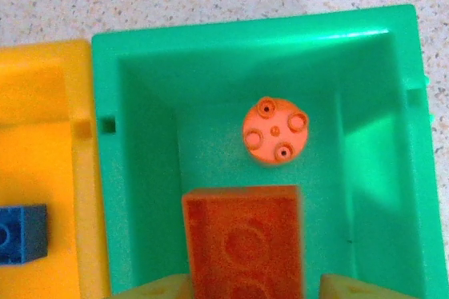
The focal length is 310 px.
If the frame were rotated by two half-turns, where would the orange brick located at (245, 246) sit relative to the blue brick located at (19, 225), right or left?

right

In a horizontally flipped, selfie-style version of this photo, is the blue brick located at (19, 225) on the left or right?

right

